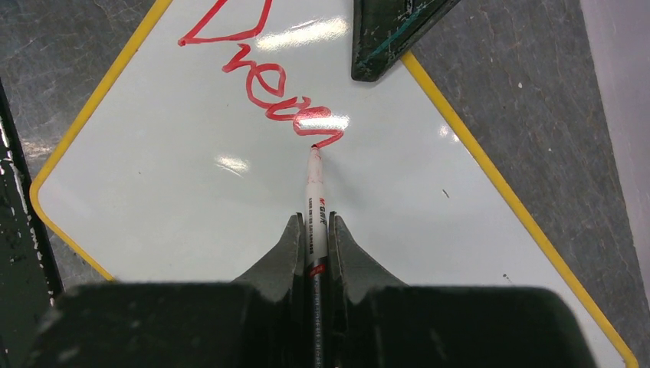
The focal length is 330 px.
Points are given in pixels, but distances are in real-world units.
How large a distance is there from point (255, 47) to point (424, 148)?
0.334ft

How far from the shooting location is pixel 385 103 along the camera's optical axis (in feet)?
0.55

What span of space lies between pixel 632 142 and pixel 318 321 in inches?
24.39

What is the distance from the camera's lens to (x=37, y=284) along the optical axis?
0.896ft

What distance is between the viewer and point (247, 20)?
0.549 feet

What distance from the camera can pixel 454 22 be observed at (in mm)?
412

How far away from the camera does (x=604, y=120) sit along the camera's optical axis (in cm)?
48.6

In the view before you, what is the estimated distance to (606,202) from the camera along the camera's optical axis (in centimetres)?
48.0

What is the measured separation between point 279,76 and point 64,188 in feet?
0.60

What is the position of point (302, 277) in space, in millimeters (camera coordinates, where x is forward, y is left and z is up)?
(79, 5, -22)

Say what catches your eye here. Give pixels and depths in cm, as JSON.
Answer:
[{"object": "whiteboard", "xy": [192, 192], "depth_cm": 21.5}]

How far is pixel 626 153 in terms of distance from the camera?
0.50m

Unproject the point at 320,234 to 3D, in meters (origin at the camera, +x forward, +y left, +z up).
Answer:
(0.114, 0.001, -0.017)

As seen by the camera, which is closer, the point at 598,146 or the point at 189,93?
the point at 189,93

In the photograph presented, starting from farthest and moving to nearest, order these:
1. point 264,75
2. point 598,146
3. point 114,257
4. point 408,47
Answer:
1. point 598,146
2. point 114,257
3. point 264,75
4. point 408,47

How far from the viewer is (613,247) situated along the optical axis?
1.580 ft

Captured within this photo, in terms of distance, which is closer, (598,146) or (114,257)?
(114,257)

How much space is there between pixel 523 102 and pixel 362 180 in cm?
37.0
